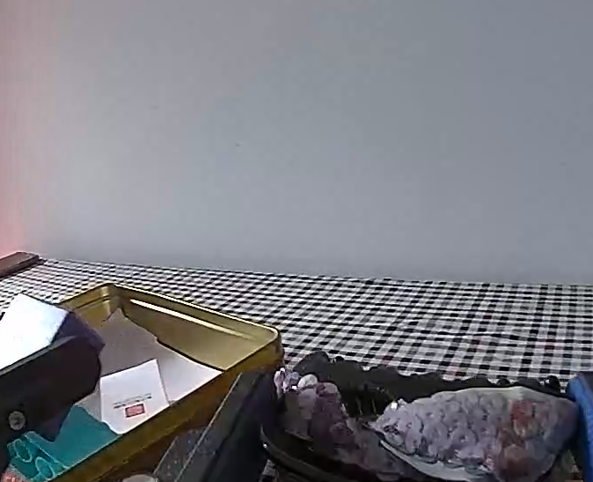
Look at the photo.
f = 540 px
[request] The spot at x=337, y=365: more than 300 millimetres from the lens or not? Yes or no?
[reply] No.
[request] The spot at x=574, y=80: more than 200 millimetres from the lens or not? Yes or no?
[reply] Yes.
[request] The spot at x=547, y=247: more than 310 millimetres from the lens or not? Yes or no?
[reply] Yes.
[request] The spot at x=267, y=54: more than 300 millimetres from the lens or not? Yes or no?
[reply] Yes.
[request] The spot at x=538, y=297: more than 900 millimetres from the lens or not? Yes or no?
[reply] No.
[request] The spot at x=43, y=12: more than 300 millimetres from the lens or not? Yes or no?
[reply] Yes.
